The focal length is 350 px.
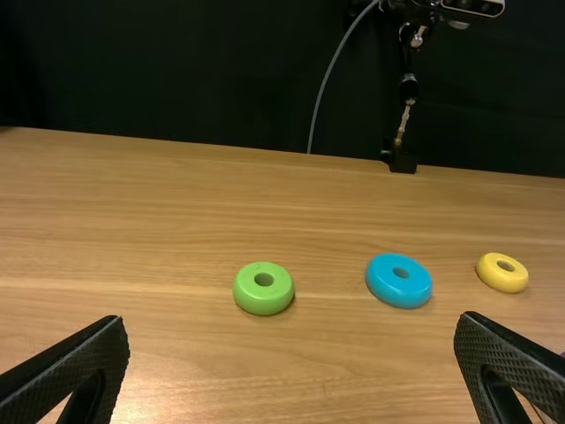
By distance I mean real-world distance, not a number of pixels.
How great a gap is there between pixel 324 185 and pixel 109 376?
456 millimetres

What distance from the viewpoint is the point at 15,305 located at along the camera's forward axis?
26.1cm

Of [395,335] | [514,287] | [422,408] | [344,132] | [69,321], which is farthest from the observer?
[344,132]

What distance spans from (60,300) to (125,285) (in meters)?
0.05

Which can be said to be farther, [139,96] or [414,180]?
[139,96]

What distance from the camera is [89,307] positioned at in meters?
0.27

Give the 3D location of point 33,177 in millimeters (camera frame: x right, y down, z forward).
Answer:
(-313, -40, 423)

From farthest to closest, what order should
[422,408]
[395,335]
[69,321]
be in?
[395,335] > [69,321] > [422,408]

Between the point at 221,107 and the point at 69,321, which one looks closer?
the point at 69,321

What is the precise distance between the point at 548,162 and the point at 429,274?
67.2 cm

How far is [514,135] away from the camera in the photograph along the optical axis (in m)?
0.75

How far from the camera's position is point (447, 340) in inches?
11.34

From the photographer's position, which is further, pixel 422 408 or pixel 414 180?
pixel 414 180

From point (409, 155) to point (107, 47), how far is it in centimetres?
56.3

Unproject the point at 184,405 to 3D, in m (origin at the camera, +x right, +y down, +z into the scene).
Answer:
(-0.063, 0.123, 0.214)

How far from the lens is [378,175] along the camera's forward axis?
57.3cm

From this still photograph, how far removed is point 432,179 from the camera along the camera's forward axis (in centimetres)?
58.9

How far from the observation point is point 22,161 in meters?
0.46

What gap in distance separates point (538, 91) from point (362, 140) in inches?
14.66

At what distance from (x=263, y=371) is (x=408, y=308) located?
14.7cm

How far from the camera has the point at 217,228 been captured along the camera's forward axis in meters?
0.39

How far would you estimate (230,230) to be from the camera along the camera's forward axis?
15.07 inches

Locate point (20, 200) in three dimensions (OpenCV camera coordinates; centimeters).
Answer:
(-29.6, -1.1, 38.1)
